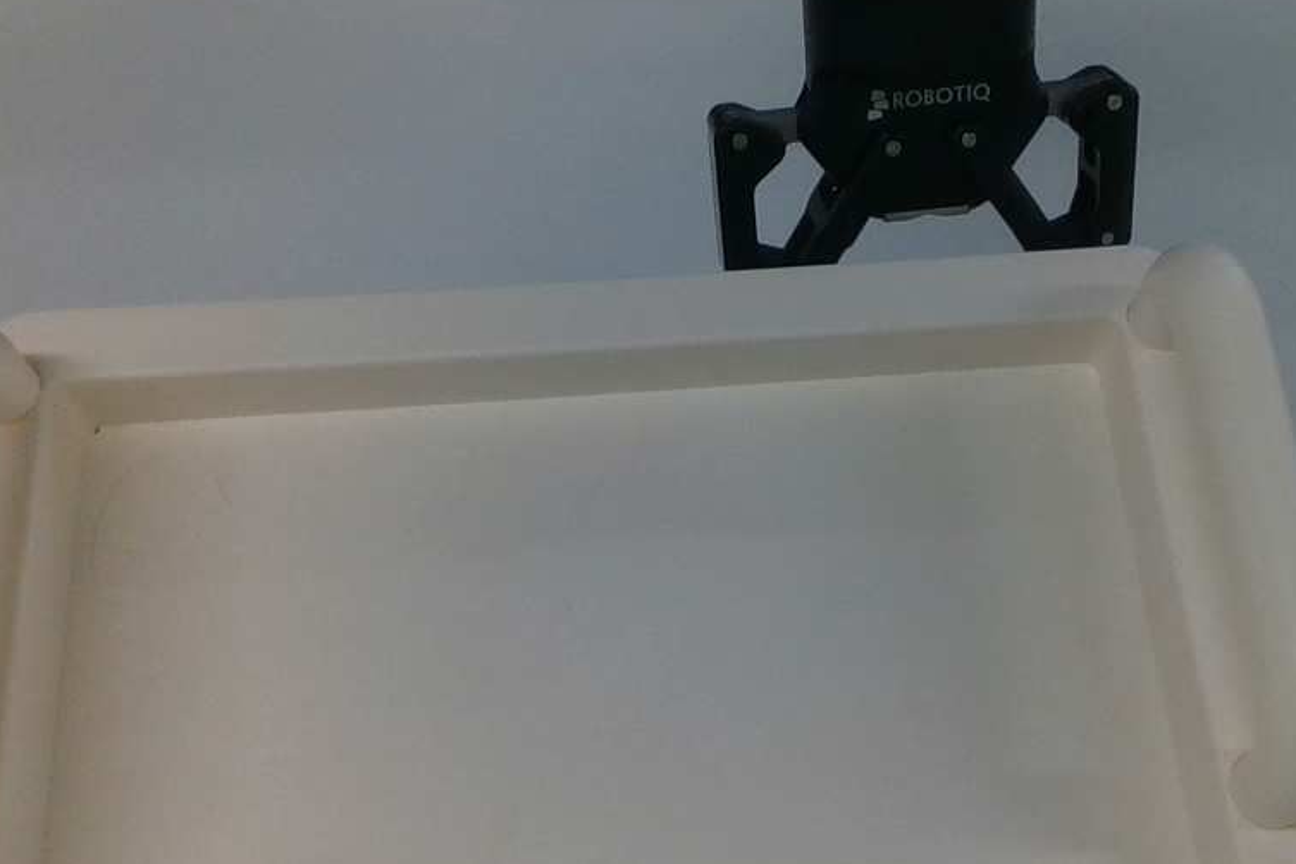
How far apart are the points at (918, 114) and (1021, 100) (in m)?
0.03
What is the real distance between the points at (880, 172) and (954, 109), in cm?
3.2
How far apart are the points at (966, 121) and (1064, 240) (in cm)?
5.8
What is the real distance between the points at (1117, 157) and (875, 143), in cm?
8.5
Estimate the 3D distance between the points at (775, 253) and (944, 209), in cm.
5.9
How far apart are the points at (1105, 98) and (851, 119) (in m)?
0.08
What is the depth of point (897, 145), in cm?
49.4
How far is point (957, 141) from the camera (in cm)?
49.6
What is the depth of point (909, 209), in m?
0.51
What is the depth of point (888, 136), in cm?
49.2
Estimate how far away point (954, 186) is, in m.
0.51
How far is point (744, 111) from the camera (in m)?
0.50
